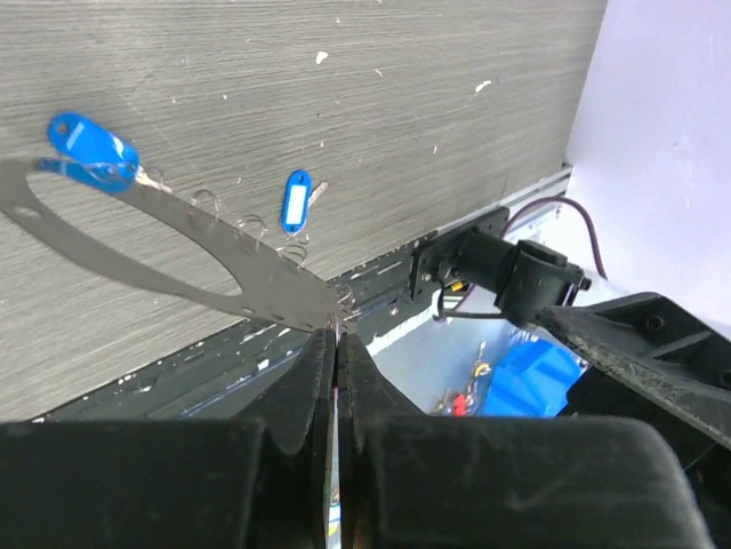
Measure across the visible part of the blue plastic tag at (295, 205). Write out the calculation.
Physical size ≈ 5.1 cm
Edges: (290, 235), (301, 171)
Size in the image = √((301 - 290)² + (235 - 171)²) = 65 px
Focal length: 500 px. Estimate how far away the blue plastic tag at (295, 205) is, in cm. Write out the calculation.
Depth = focal length · physical size / size in the image = 500 · 5.1 / 65 = 39.2 cm
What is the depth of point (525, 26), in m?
0.525
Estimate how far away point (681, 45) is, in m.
0.625
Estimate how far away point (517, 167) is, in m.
0.651
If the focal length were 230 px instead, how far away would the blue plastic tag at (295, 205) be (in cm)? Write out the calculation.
Depth = focal length · physical size / size in the image = 230 · 5.1 / 65 = 18.0 cm
